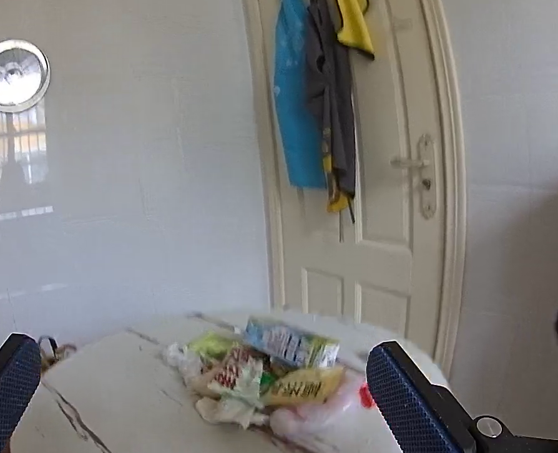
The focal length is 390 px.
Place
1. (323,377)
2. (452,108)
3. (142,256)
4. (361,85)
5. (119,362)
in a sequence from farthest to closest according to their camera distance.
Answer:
1. (142,256)
2. (361,85)
3. (452,108)
4. (119,362)
5. (323,377)

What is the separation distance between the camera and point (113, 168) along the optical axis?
1.445 metres

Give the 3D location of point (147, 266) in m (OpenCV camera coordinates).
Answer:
(-0.540, 0.166, 1.566)

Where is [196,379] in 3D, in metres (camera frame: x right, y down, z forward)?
(-0.113, 0.222, 0.533)

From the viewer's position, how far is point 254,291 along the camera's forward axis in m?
1.924

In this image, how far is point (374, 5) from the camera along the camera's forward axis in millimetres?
1175

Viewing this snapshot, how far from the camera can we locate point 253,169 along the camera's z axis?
6.056 ft

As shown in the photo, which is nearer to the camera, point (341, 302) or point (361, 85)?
point (361, 85)

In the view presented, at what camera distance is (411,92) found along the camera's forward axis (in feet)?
3.786

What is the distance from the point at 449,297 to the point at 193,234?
1074 mm

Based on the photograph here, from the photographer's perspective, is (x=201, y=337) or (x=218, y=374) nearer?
(x=218, y=374)

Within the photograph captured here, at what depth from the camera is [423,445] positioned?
8.3cm

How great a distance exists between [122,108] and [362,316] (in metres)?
1.262

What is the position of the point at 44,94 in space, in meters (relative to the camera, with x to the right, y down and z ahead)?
(-0.868, -0.511, 1.239)

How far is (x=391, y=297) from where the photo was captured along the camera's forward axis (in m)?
1.379

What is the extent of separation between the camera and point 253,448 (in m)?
0.403

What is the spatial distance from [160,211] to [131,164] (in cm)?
23.4

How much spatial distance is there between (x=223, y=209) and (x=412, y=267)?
879 mm

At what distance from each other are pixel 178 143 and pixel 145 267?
1.788 feet

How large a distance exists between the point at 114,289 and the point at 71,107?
2.477ft

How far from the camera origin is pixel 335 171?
4.414 ft

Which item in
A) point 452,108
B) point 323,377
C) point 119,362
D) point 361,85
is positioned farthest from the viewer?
point 361,85

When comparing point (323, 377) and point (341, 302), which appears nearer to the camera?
point (323, 377)
